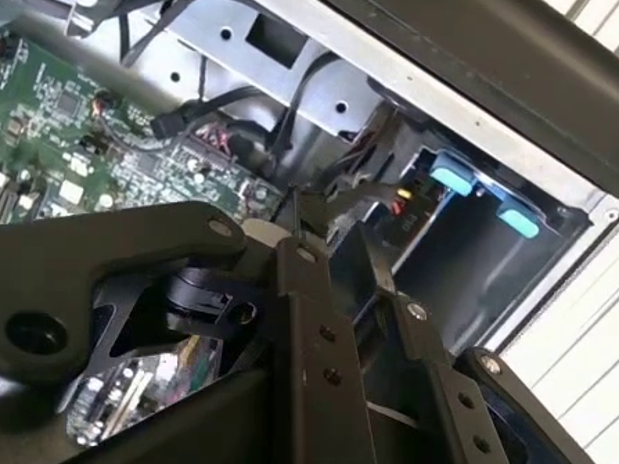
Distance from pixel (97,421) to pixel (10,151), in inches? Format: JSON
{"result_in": 8.5}

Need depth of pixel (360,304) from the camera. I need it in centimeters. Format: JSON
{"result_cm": 13.0}

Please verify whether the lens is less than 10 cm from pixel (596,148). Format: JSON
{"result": false}

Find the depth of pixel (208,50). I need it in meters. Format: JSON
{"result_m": 0.249}

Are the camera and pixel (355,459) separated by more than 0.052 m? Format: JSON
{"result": true}

